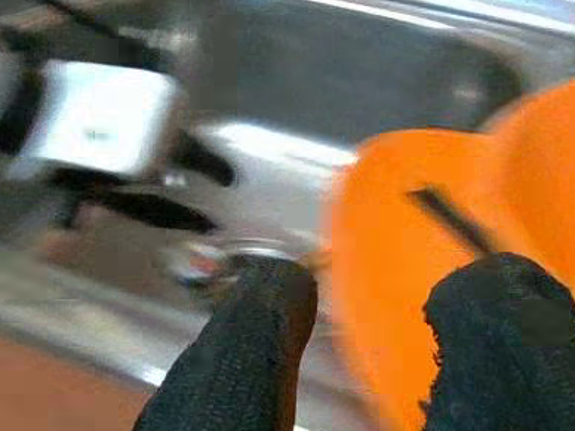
Prompt: Relative to the camera, is the point at (280, 212) nearer than the point at (427, 205)? Reply YES or NO.
Response: NO

Prompt: Looking at this photo, is the point at (431, 179) farther from the camera than the point at (434, 293)? Reply YES or NO.
Response: YES

Prompt: how far away is the point at (368, 202) from the camera in this shot
Round it.
Response: 24 centimeters

Prompt: what is distance of the point at (306, 61) to the camera
Round it.
Response: 54 centimeters

